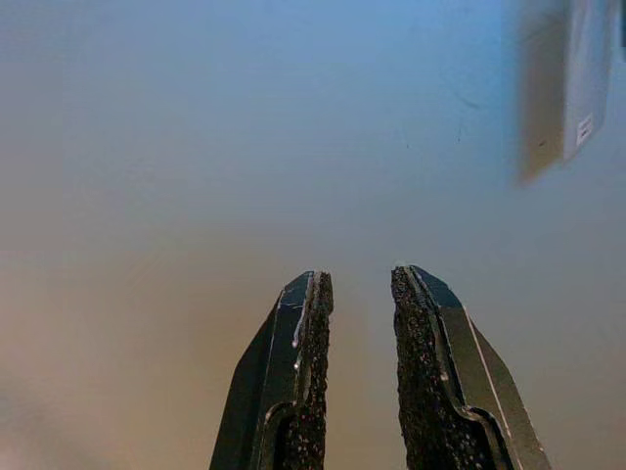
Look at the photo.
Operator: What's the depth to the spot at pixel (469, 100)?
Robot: ~23.7 cm
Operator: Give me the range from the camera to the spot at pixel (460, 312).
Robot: ~8.1 cm
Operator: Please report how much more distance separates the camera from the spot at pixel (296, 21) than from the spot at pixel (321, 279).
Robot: ~12.9 cm
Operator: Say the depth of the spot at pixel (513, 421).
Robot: ~6.3 cm
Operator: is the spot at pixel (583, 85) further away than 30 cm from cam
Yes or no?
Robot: no
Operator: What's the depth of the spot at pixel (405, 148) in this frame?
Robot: ~25.3 cm
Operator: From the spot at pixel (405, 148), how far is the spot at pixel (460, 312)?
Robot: ~18.8 cm
